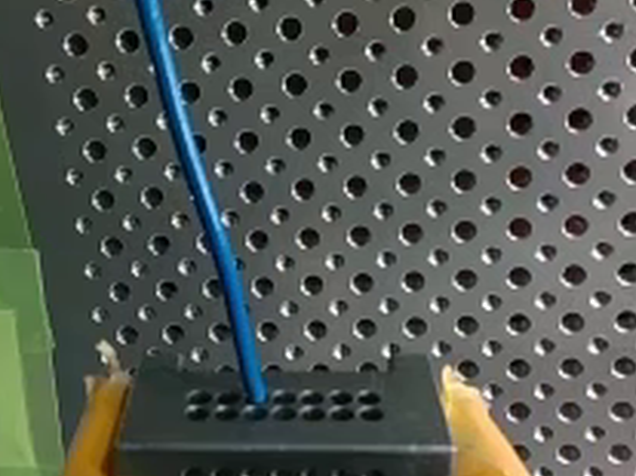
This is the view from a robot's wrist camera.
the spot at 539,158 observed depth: 0.343 m
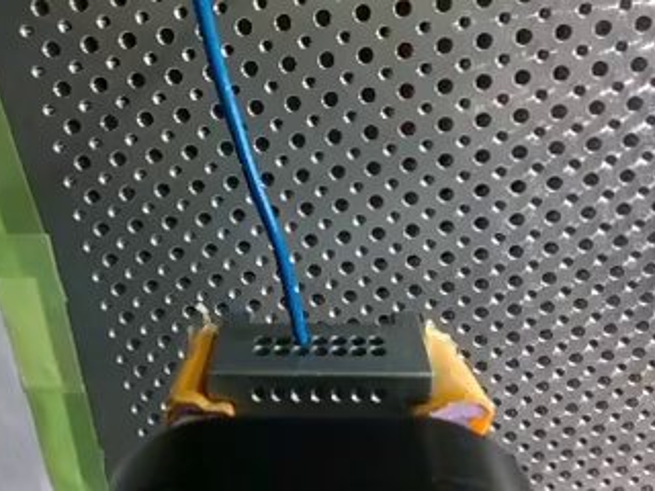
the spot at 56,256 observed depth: 0.364 m
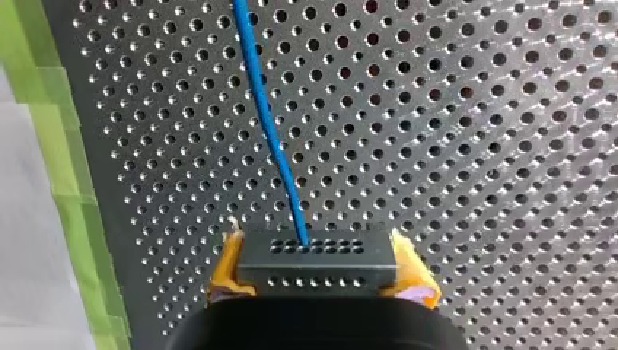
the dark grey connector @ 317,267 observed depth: 0.110 m
